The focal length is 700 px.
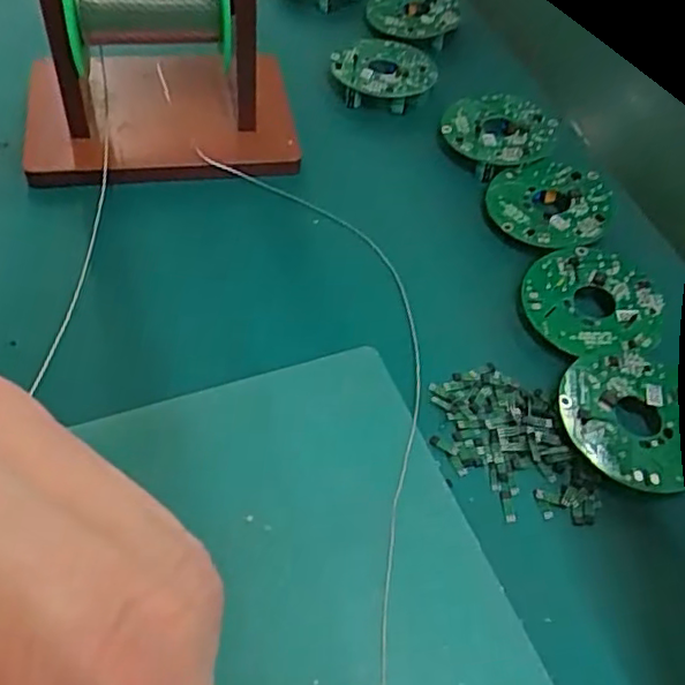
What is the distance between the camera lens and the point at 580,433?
27.9cm

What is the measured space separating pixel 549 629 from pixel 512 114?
0.28m

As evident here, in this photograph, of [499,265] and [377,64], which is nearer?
[499,265]

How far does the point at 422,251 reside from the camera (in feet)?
1.16

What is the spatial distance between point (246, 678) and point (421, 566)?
0.07m

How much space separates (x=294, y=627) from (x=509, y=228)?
0.22m

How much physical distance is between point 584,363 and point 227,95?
234 mm

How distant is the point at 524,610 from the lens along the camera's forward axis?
24.8cm

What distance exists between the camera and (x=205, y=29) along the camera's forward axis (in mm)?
339

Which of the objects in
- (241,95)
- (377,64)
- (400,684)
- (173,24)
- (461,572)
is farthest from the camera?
(377,64)

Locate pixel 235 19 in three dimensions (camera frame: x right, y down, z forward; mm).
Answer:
(-52, -156, 339)

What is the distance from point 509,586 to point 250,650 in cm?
9.3

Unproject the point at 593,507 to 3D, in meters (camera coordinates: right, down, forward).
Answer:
(0.099, 0.065, 0.275)

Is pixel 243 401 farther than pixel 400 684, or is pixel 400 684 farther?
pixel 243 401

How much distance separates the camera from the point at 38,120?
35.8 centimetres

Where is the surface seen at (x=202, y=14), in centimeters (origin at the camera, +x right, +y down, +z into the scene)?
(-6.5, -15.3, 32.6)

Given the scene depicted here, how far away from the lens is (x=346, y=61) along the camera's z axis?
423mm

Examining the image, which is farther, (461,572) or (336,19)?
(336,19)

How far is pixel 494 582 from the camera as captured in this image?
0.25 metres

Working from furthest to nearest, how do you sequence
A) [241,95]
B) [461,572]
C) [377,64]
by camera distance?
[377,64]
[241,95]
[461,572]

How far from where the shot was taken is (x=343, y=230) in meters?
0.35

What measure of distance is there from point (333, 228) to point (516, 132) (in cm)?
12.3

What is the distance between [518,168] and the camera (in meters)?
0.38
